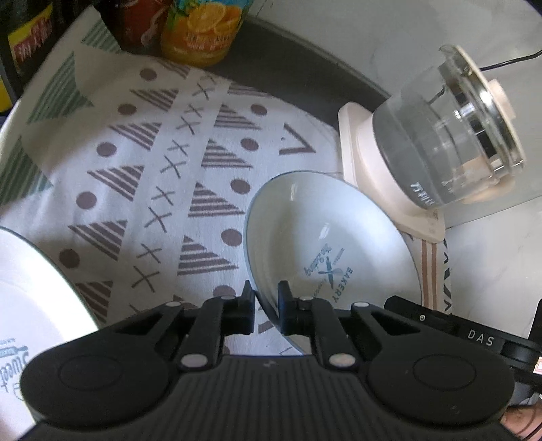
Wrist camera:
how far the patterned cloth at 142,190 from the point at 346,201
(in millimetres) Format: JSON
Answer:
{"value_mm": 180}
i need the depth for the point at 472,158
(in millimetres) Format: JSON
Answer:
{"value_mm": 175}
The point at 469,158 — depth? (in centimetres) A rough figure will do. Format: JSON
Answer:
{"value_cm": 18}
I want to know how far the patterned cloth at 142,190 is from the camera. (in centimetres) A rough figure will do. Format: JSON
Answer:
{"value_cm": 18}
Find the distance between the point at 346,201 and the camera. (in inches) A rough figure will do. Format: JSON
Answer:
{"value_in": 9}
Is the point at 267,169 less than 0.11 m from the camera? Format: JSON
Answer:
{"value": false}
